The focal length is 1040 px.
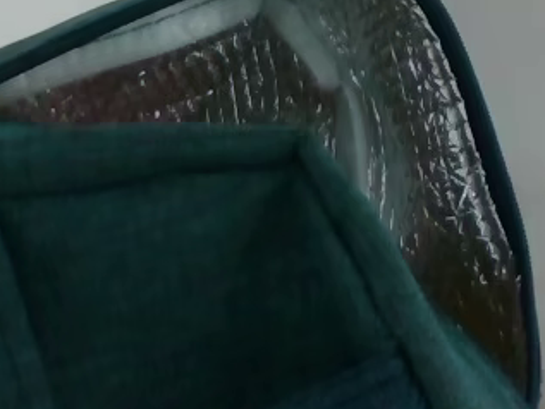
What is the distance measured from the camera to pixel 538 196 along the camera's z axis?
1.426 metres

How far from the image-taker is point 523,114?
140.3cm

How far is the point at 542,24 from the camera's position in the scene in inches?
54.07

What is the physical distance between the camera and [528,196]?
4.684ft

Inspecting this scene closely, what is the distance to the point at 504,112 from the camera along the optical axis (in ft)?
4.613
